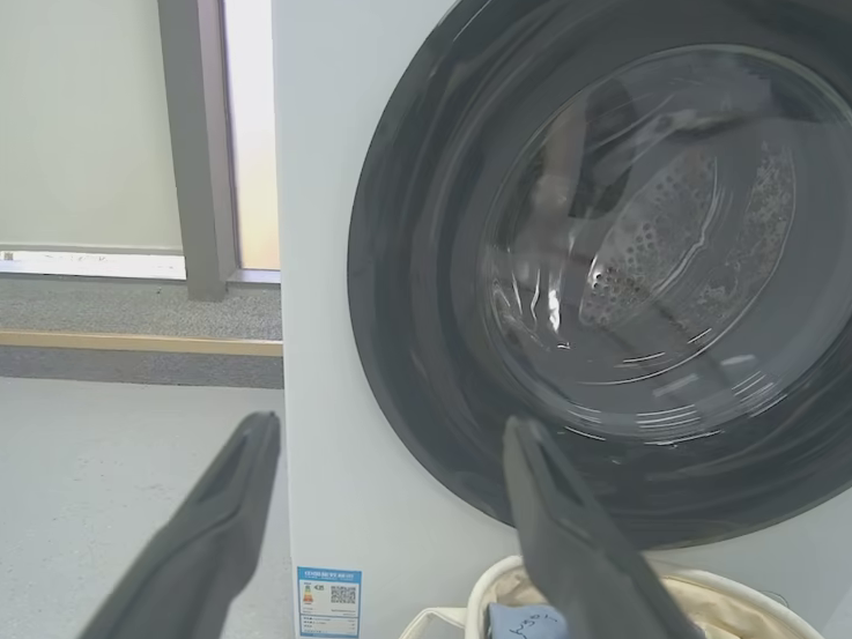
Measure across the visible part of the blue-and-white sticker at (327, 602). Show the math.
Physical size ≈ 6.6 cm
Endpoints: (298, 602), (360, 604)
Size in the image = √((360 − 298)² + (604 − 602)²) = 62 px
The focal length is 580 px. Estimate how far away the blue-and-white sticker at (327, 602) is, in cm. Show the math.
Distance = focal length × physical size ÷ size in the image = 580 × 6.6 ÷ 62 = 61.7 cm
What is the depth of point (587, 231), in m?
0.458
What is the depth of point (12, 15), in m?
1.148
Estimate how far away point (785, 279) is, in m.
0.462
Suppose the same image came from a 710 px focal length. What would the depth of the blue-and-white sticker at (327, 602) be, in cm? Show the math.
Distance = focal length × physical size ÷ size in the image = 710 × 6.6 ÷ 62 = 75.6 cm
